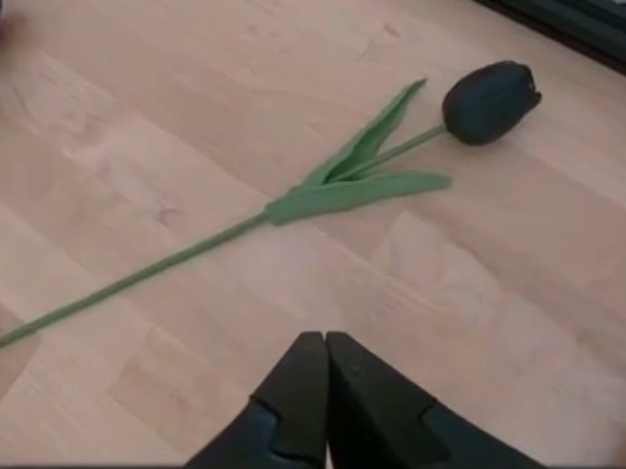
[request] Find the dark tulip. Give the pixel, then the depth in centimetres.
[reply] (491, 99), 27.6 cm
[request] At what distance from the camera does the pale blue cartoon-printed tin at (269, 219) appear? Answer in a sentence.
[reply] No pale blue cartoon-printed tin in view, so I can't say.
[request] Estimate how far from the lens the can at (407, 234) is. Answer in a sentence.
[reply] The camera can't see the can from here.
